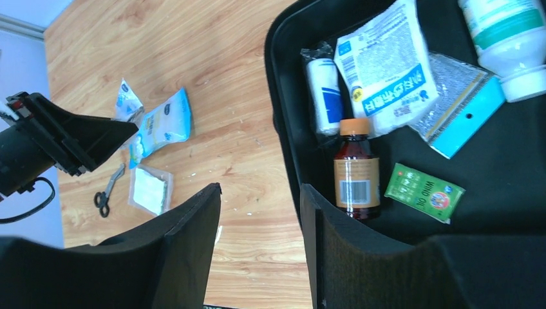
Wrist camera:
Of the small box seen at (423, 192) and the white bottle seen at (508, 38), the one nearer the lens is the white bottle.
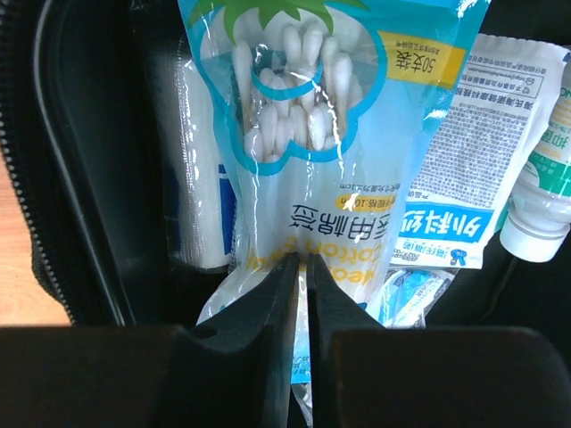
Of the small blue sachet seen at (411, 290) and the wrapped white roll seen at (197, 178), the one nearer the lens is the wrapped white roll.
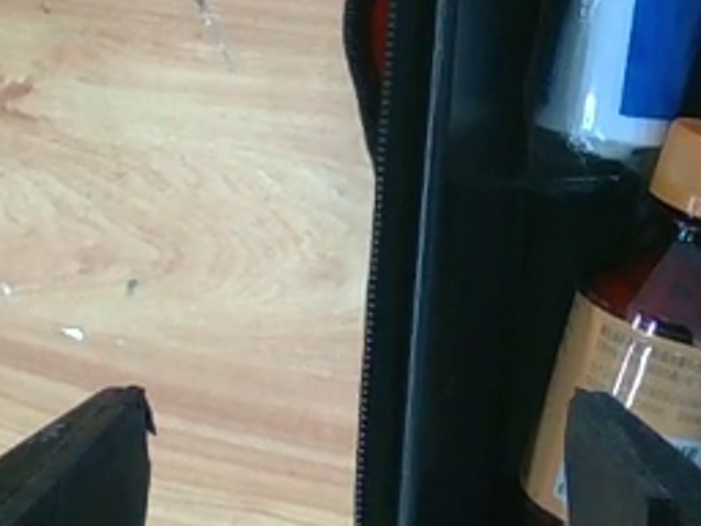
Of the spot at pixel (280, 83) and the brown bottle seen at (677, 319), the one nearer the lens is the brown bottle seen at (677, 319).
